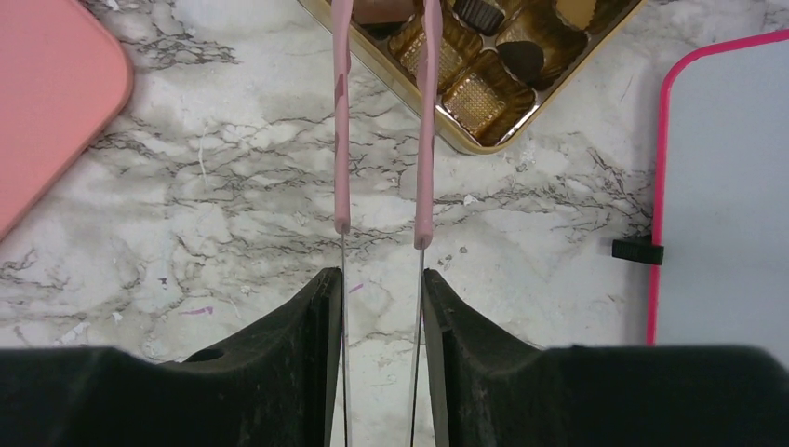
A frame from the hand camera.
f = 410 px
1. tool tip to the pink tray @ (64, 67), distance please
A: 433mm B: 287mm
B
